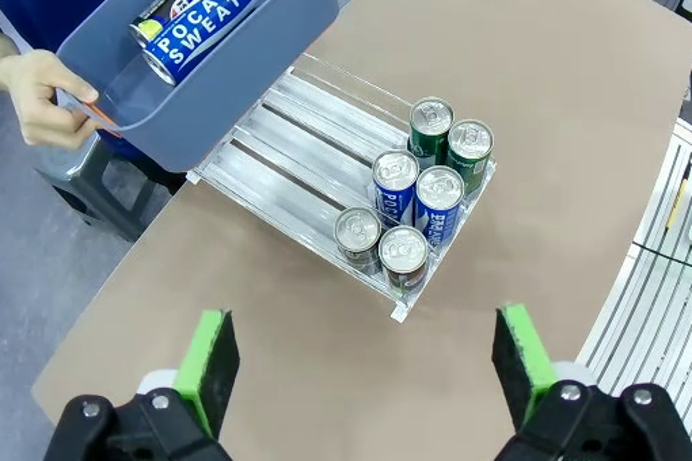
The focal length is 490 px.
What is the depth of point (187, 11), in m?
0.462
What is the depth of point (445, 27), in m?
0.796
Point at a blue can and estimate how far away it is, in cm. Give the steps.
Pixel: (438, 185)
Opposite edges: (415, 206), (459, 206)
Size in pixels = 459 − 415 = 44 px
Actual size ≈ 4.6 cm
Depth = focal length × actual size / size in pixels = 490 × 4.6 / 44 = 51.2 cm
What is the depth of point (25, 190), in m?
1.736
